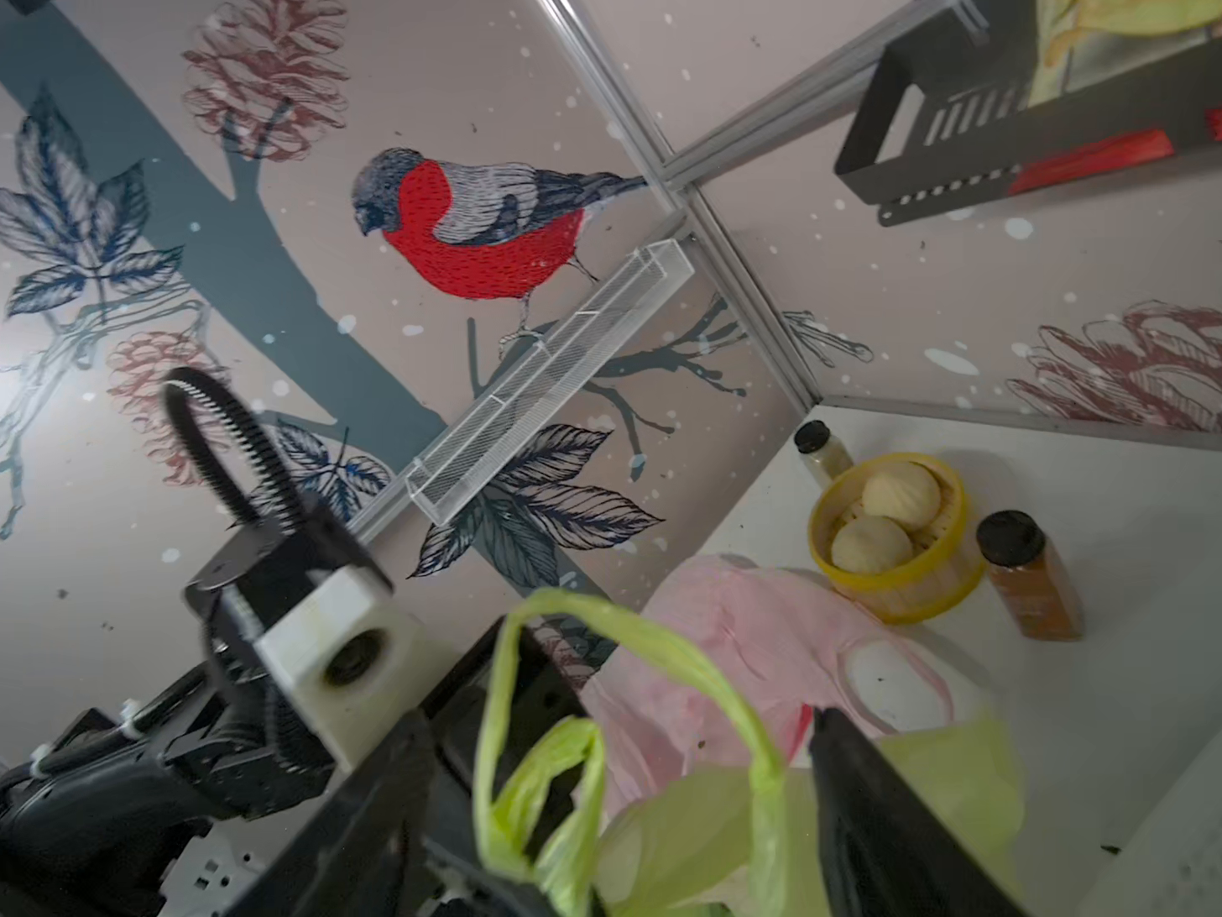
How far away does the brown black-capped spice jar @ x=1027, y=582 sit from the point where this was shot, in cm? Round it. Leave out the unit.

43

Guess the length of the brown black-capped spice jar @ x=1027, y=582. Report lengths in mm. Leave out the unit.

114

